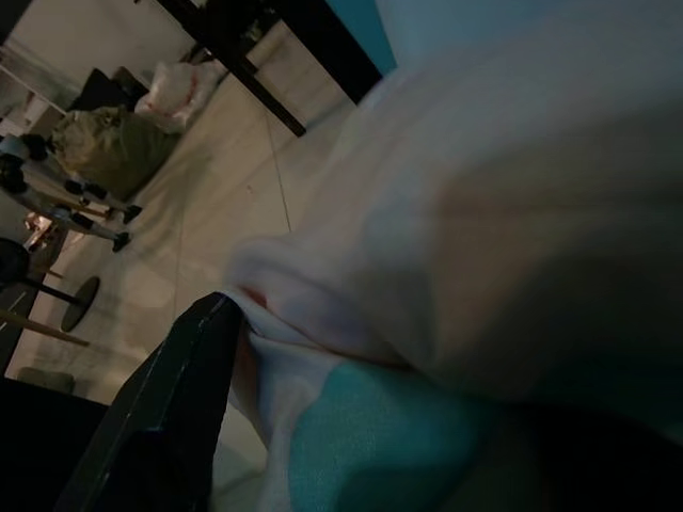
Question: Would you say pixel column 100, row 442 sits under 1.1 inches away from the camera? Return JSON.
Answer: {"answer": false}

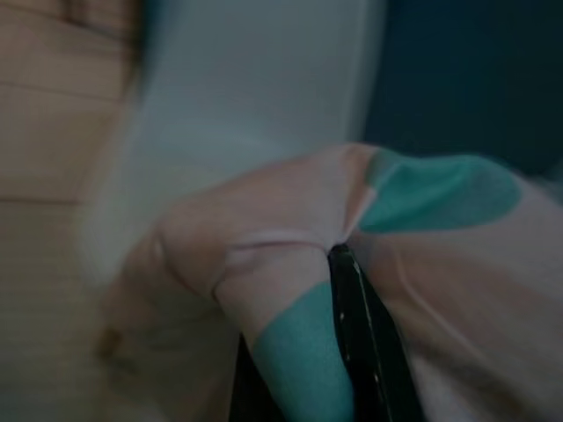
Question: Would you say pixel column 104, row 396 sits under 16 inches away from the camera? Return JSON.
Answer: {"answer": false}

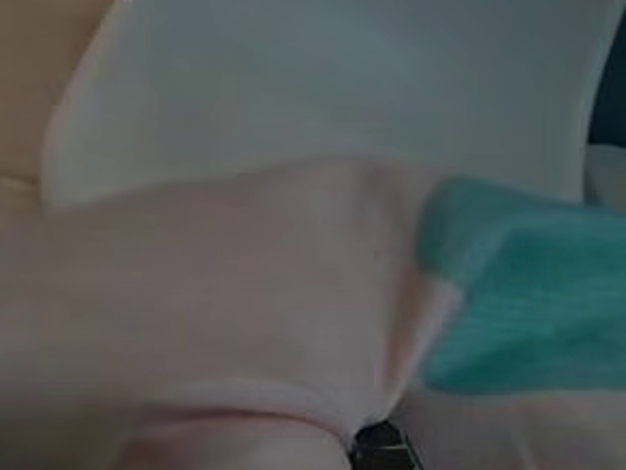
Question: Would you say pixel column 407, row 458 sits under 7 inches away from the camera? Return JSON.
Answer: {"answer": true}

